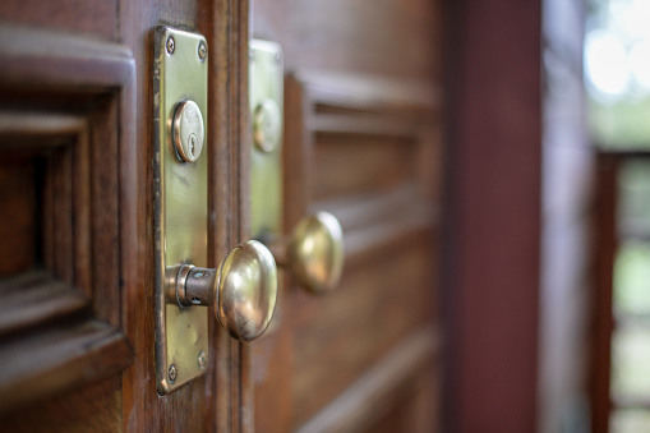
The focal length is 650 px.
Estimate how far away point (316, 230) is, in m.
0.44
